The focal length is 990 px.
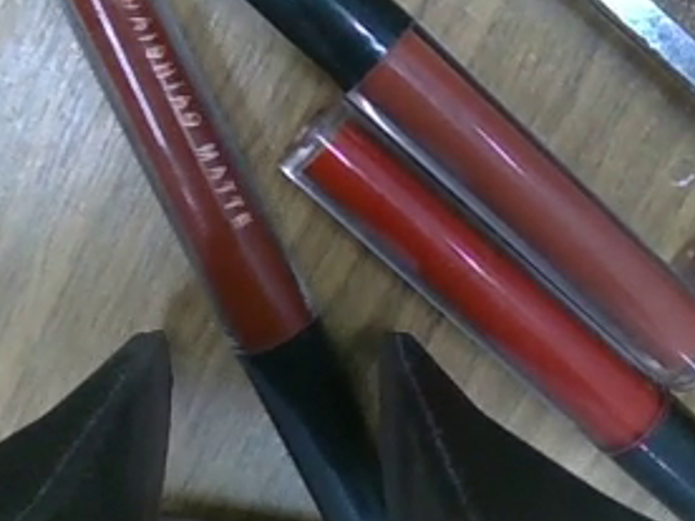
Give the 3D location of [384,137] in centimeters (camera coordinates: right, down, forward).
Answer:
(0.5, -1.7, 13.6)

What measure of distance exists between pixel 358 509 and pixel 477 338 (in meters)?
0.031

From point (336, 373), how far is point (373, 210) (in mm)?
26

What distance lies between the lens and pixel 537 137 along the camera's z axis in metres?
0.140

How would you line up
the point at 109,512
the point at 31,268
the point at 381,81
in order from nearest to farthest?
the point at 109,512 < the point at 381,81 < the point at 31,268

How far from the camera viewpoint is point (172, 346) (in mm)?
156

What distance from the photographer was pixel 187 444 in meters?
0.162

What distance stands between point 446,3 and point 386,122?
0.019m

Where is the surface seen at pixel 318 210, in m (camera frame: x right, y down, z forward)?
(-0.004, -0.008, 0.147)

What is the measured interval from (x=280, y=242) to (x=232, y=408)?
3.3 centimetres

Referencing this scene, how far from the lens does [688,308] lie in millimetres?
144

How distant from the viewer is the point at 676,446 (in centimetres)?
14.7

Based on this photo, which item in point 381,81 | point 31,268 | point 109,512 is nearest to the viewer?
point 109,512

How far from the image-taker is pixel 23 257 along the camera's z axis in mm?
152

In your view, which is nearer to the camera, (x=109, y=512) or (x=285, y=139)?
(x=109, y=512)

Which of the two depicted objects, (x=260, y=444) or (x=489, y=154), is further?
(x=260, y=444)

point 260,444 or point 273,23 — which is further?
point 260,444

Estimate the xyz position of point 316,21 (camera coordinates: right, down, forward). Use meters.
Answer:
(-0.004, -0.031, 0.128)

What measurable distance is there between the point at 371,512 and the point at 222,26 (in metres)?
0.075

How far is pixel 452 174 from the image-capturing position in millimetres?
138

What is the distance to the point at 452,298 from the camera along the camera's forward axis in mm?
142

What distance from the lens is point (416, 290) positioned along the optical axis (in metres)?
0.146

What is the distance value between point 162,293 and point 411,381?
0.051 metres
